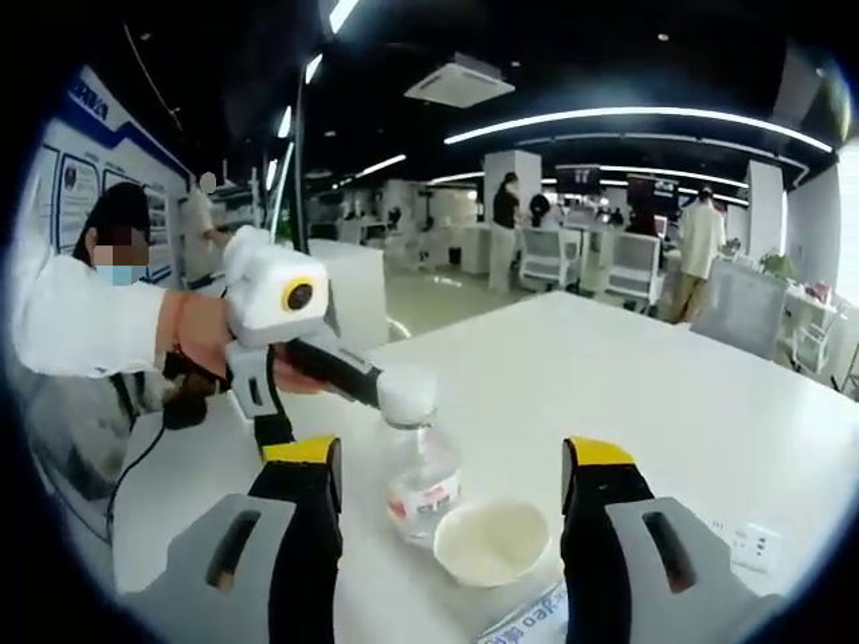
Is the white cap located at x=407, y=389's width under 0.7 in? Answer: No.
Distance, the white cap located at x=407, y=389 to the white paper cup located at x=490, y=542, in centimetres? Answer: 12.3 cm.
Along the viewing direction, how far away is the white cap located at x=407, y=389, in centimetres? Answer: 14.1 cm.
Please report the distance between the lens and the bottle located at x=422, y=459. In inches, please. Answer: 5.8 in.
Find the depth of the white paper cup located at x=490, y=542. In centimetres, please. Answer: 14.0 cm.
